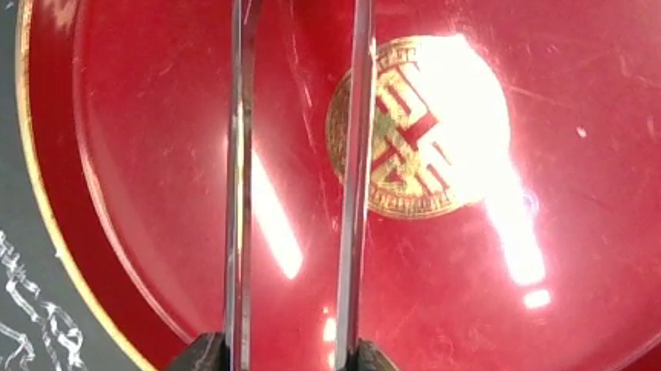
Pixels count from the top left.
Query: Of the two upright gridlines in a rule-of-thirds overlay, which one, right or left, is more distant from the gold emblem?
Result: left
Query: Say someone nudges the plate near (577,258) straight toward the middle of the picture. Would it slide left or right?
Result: left
